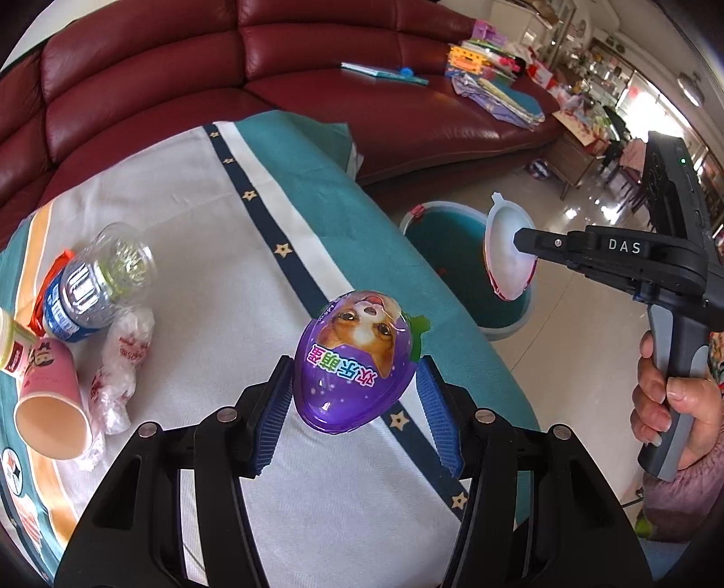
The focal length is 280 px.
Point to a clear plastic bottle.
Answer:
(97, 285)

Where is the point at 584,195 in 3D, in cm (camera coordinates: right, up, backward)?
(201.9, 86.3, -170.0)

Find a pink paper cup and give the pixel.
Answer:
[50,407]

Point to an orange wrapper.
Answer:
(55,269)

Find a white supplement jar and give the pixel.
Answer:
(11, 344)

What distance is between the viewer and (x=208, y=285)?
0.723 feet

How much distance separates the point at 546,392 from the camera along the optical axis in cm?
73.9

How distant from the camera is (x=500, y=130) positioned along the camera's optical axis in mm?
805

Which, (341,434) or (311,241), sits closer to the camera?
(341,434)

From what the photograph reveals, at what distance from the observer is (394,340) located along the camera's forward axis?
4.14 inches

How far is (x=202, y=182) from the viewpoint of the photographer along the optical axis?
28.2 centimetres

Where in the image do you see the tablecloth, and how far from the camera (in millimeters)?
(213,217), 258 millimeters

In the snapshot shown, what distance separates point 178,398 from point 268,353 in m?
0.082

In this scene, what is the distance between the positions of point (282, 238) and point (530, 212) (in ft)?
4.840

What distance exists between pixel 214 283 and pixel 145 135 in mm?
576

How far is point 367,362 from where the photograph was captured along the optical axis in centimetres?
9.8

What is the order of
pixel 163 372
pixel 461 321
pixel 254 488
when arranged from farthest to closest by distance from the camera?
pixel 461 321
pixel 163 372
pixel 254 488

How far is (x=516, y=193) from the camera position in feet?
4.330

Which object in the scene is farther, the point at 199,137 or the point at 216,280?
the point at 199,137

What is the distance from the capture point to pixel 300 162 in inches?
12.66

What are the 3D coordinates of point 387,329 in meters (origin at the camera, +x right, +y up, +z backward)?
(0.013, -0.014, -0.106)

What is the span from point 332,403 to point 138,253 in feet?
0.604

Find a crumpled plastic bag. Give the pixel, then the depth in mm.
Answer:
(122, 362), 141 mm
